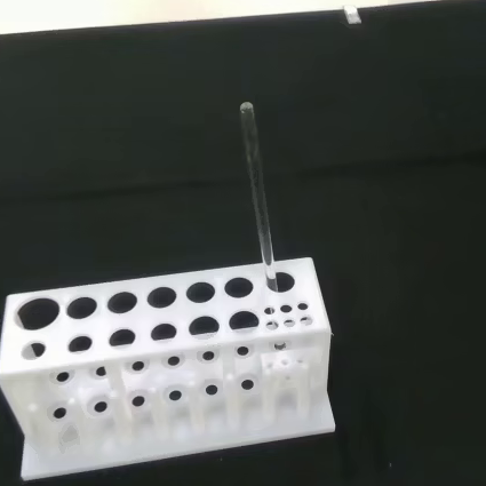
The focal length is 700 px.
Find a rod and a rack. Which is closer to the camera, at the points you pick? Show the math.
Rod: pixel (259, 194), depth: about 45.9 cm
Rack: pixel (164, 372), depth: about 50.8 cm
Compare the depths: 45.9 < 50.8
Closer: rod
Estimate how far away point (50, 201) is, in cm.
71.4
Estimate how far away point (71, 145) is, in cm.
77.9
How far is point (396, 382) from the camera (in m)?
0.56
